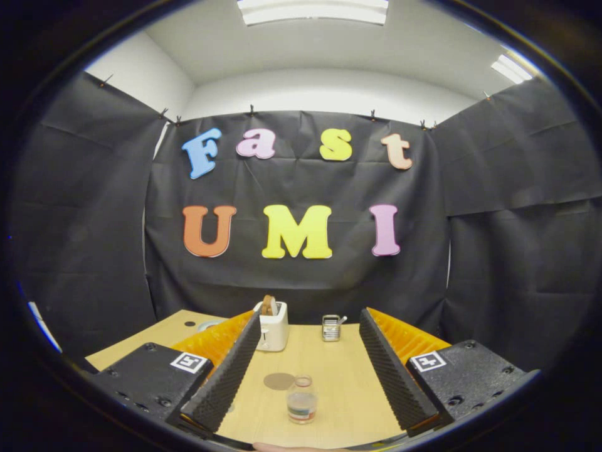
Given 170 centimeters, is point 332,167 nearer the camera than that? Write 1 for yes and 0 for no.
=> 1
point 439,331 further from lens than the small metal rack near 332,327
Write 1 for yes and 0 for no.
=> 1
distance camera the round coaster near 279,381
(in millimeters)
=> 423 millimeters
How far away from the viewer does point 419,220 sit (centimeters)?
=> 101 centimeters
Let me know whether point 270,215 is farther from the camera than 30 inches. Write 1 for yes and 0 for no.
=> 1
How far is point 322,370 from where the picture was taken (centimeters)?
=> 48 centimeters
